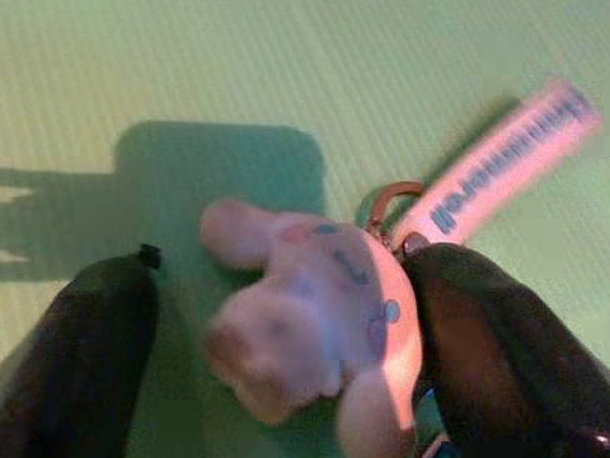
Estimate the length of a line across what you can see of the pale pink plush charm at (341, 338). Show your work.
True span ≈ 3.6 cm
Opposite edges: (207, 338), (420, 338)
Span in the image = 420 - 207 = 213 px
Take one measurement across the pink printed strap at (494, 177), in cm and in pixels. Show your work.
True span ≈ 1.5 cm
Opposite edges: (470, 149), (510, 197)
Span in the image = √((510 - 470)² + (197 - 149)²) = 62 px
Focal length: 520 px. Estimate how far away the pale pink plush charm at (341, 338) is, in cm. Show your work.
Depth = focal length · true span / span in the image = 520 · 3.6 / 213 = 8.8 cm
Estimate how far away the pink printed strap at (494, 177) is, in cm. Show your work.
Depth = focal length · true span / span in the image = 520 · 1.5 / 62 = 12.6 cm
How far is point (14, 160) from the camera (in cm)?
11.2
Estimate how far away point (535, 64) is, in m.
0.158
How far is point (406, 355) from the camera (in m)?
0.085
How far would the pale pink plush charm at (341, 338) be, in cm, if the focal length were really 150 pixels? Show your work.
Depth = focal length · true span / span in the image = 150 · 3.6 / 213 = 2.5 cm
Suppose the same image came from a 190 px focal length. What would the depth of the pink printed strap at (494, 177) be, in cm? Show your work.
Depth = focal length · true span / span in the image = 190 · 1.5 / 62 = 4.6 cm
